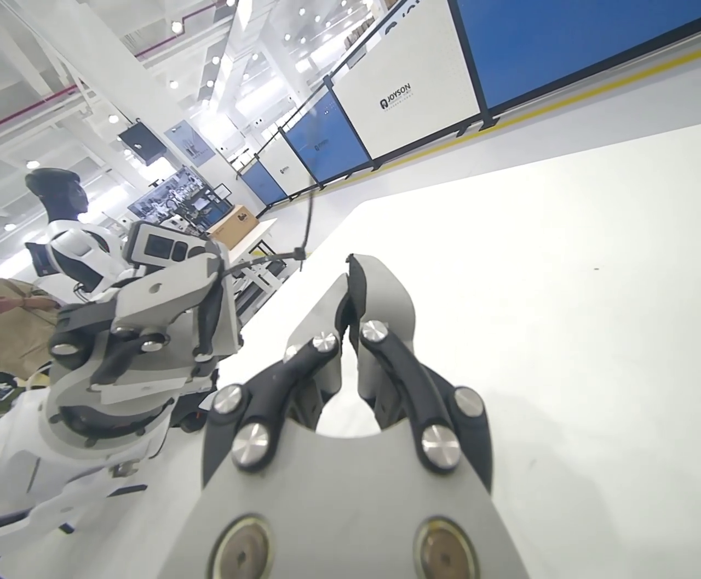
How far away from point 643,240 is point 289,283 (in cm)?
57.0

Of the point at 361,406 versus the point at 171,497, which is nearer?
the point at 361,406

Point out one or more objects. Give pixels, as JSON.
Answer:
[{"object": "thin black zip tie", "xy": [299, 250]}]

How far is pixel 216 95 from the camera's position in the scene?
479.9 centimetres

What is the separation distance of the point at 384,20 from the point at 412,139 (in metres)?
0.94

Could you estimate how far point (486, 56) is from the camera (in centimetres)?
179.2

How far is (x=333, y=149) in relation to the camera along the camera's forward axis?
3.18 metres

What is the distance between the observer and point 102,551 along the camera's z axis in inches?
52.47

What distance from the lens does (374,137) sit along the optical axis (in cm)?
274.7

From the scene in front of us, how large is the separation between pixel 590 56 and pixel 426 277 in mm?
2278

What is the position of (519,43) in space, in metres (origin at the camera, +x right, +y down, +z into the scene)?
(1.098, -1.559, 1.660)

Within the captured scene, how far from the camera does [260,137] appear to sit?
16.345 ft

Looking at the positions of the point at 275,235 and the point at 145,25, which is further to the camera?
the point at 145,25

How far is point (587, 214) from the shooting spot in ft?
0.90

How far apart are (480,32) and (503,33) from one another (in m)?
0.15

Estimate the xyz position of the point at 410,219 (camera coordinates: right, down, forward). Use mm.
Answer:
(109, -111, 486)

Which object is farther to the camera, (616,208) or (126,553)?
(126,553)

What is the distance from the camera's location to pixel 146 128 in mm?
4039
